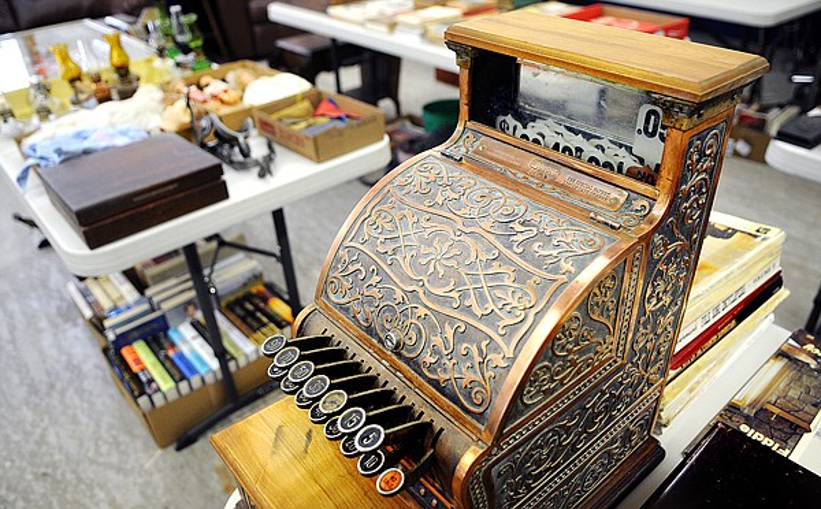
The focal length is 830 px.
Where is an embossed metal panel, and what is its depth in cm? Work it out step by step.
Location: (456, 277)
Edge pixels: (322, 296), (615, 241)
Apparent span = √((615 - 322)² + (296 - 241)²) = 298 px
Real span ≈ 37.7 cm
Depth = focal length × real span / apparent span = 830 × 37.7 / 298 = 105.0 cm
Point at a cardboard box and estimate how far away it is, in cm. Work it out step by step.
Location: (193, 402)
Edge pixels: (142, 423), (267, 374)
Apparent span = √((267 - 142)² + (423 - 374)²) = 134 px
Real span ≈ 30.3 cm
Depth = focal length × real span / apparent span = 830 × 30.3 / 134 = 187.7 cm
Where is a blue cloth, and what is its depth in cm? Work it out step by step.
Location: (75, 147)
Edge pixels: (18, 174), (144, 130)
Apparent span = √((144 - 18)² + (174 - 130)²) = 133 px
Real span ≈ 26.7 cm
Depth = focal length × real span / apparent span = 830 × 26.7 / 133 = 166.6 cm
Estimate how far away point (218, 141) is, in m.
1.75
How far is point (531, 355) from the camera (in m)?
0.95
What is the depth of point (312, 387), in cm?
104.8
